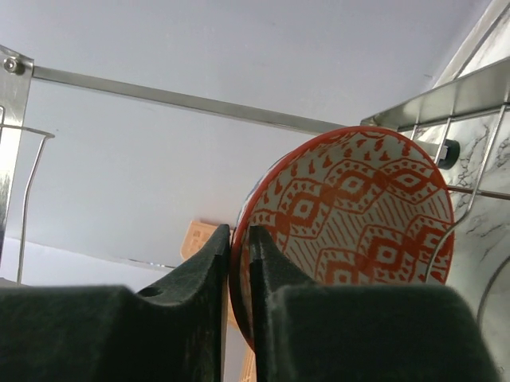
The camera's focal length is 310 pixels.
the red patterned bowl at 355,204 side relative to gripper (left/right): Right
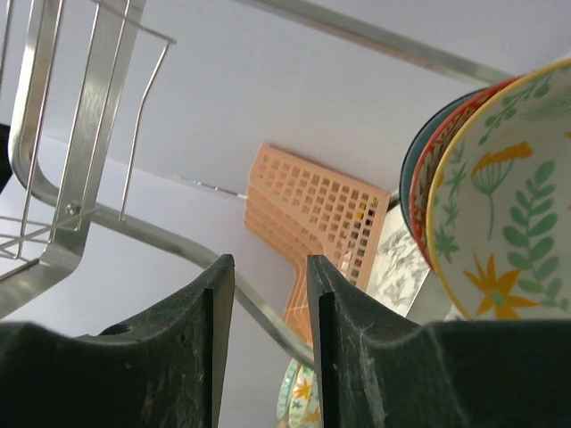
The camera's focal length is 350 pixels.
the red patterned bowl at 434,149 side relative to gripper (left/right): Right
